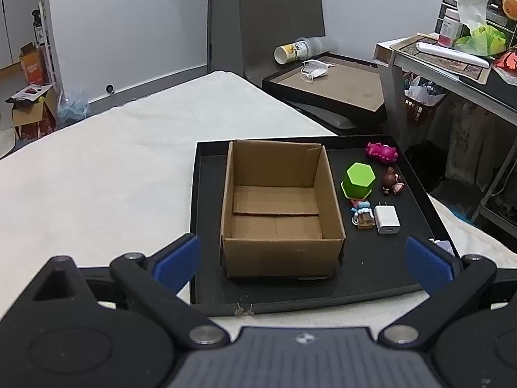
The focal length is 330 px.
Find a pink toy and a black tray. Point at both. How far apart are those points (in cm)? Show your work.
Pink toy: pixel (381, 151), depth ~ 66.4 cm
Black tray: pixel (379, 275), depth ~ 47.3 cm
Offset across the image ~ 19.6 cm
Depth offset = 66.4 - 47.3 = 19.1 cm
Total distance = sqrt(offset across the image**2 + depth offset**2) = sqrt(19.6**2 + 19.1**2) = 27.4 cm
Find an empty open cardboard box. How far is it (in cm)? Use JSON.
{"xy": [278, 208], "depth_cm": 54.5}
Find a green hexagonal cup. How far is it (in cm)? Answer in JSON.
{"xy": [357, 179], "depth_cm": 56.2}
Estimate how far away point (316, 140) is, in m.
0.672
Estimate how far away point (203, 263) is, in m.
0.450
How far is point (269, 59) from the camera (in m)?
1.101
